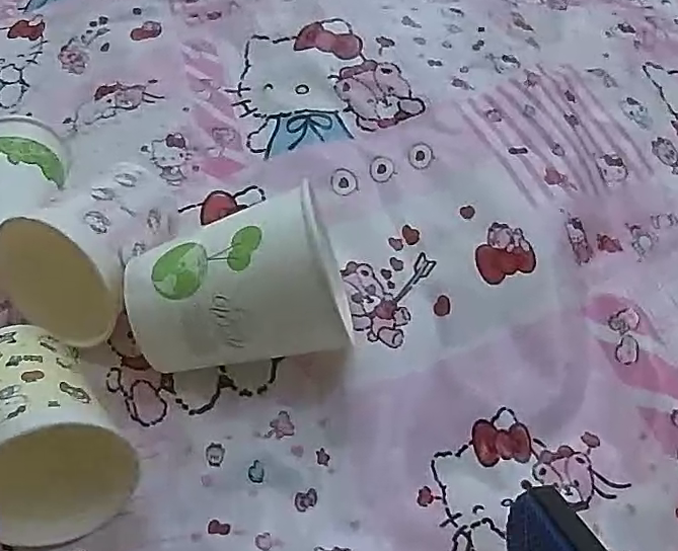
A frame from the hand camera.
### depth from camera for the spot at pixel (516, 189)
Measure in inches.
11.9 inches.

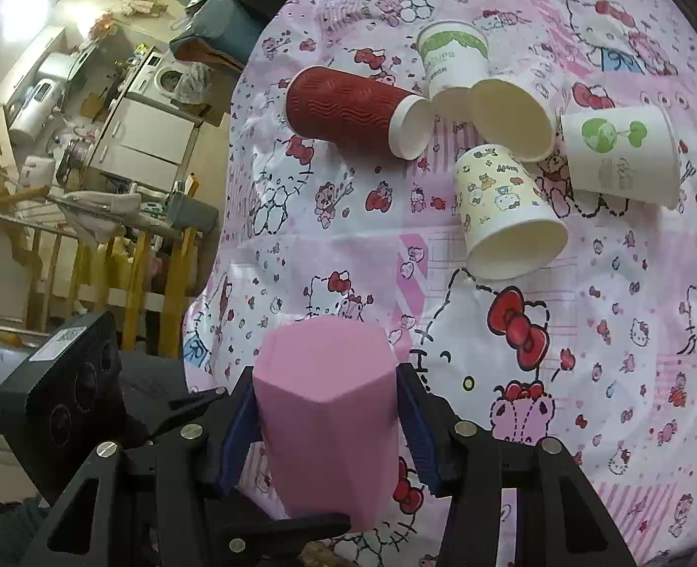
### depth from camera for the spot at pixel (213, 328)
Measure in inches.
14.8 inches.

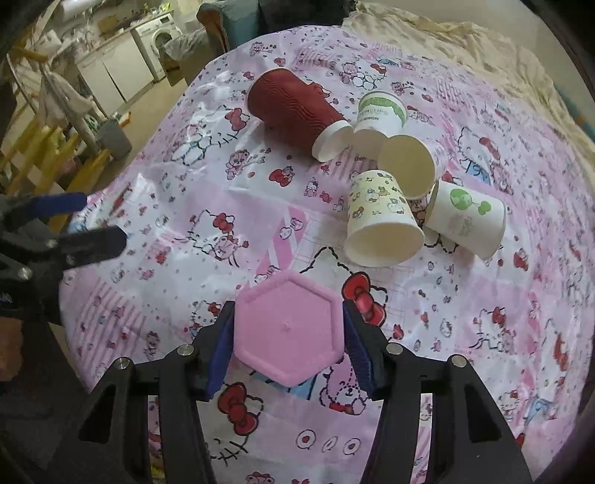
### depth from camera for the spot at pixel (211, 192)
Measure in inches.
10.0 inches.

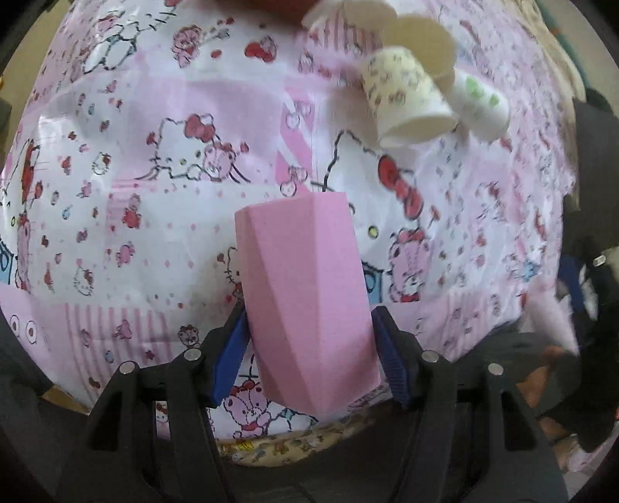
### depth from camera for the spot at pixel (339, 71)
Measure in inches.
6.6 inches.

